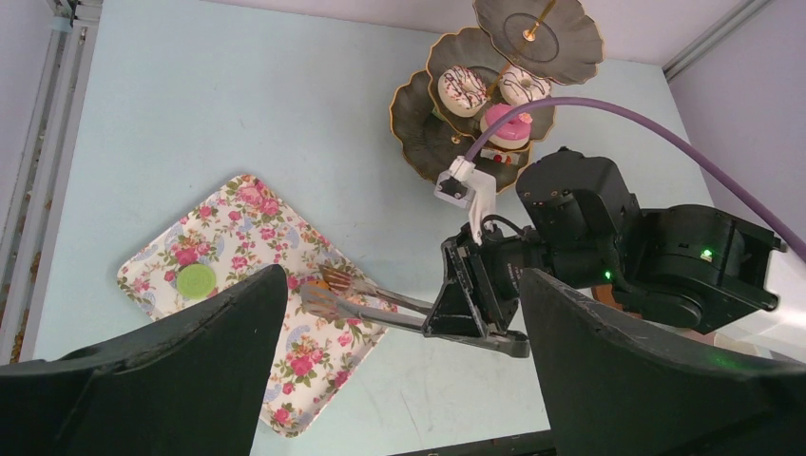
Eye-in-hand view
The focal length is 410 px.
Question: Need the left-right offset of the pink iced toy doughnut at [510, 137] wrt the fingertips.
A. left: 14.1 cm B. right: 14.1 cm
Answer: B

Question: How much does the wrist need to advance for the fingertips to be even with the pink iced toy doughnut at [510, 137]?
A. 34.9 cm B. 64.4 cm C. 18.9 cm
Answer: A

